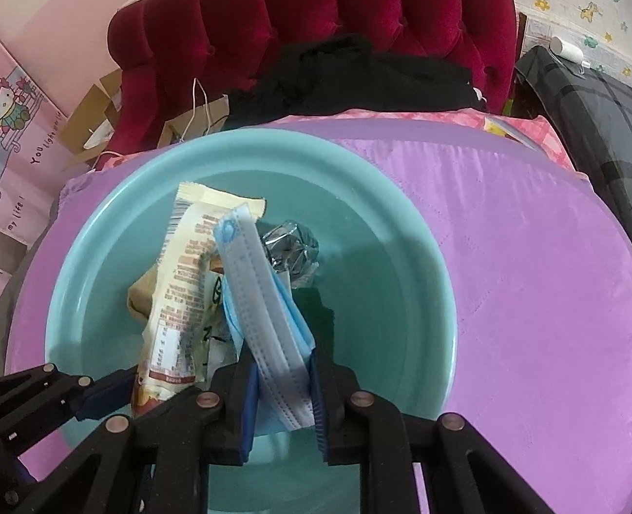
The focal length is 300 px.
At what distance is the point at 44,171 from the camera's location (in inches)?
32.90

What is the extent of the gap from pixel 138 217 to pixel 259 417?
0.18 meters

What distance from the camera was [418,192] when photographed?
0.26 meters

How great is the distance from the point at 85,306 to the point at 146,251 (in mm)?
71

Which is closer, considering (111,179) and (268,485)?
(268,485)

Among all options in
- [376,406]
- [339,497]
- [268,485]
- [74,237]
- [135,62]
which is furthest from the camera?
[135,62]

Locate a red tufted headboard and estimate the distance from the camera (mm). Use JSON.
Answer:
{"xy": [313, 9], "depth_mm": 587}

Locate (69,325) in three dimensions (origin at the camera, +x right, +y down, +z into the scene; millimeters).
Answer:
(-185, 52, 167)

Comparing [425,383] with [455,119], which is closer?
[425,383]

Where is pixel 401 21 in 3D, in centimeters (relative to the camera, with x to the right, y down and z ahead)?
(25.1, -62.9, 59.9)

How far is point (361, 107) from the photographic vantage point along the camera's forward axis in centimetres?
57.4

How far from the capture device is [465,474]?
0.05 metres

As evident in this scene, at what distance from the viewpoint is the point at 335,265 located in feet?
0.72

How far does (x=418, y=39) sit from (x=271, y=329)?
2.823 ft

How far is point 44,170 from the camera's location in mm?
839

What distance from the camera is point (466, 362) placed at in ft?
0.65

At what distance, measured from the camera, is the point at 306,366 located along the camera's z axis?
3.98 inches

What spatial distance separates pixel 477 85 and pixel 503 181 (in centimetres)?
68.2
